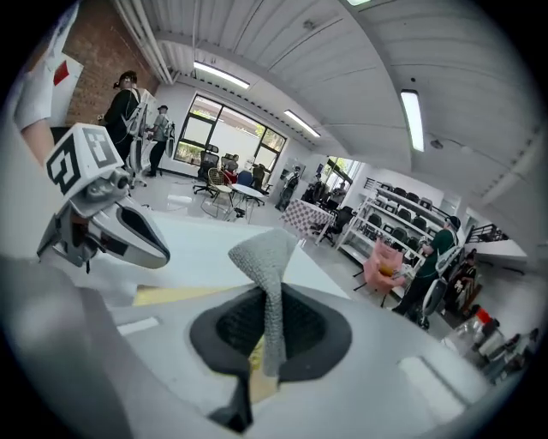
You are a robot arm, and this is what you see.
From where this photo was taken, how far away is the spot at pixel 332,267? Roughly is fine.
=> Close to 231 cm.
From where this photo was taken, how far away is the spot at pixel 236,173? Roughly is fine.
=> Close to 400 cm.
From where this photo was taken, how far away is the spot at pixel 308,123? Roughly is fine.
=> Close to 340 cm.
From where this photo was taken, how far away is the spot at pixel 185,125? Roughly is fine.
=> Close to 311 cm.
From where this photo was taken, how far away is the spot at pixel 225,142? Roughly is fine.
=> Close to 389 cm.
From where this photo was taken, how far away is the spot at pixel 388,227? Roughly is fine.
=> Close to 245 cm.
